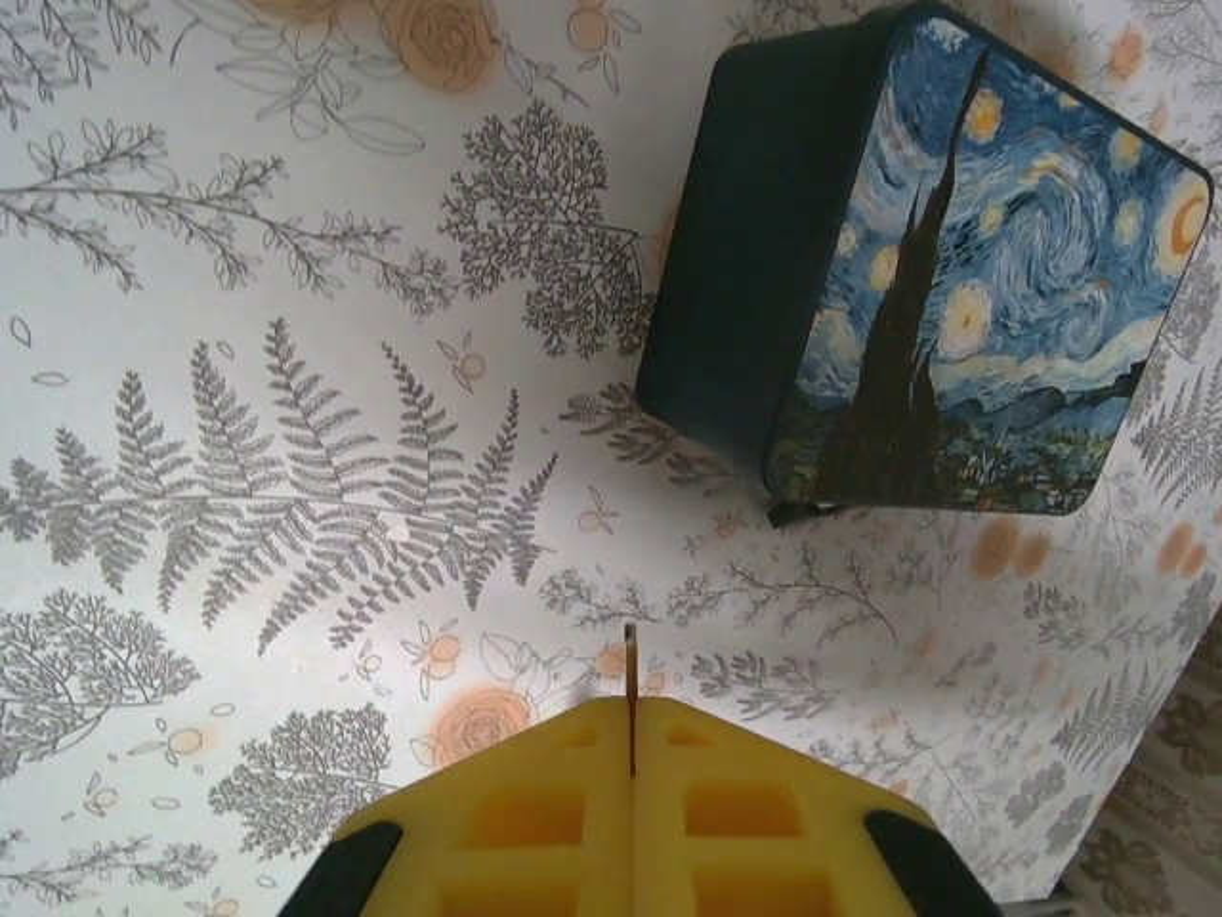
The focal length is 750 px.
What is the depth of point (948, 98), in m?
0.185
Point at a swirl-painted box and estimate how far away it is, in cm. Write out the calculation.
Pixel: (930, 249)
Opposite edges: (810, 502), (1002, 42)
Size in the image = sqrt((1002 - 810)^2 + (502 - 42)^2) = 498 px
Real size: about 12.8 cm
Depth = focal length * real size / size in the image = 750 * 12.8 / 498 = 19.3 cm
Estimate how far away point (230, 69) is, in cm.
17.5
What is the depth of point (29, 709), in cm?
20.1
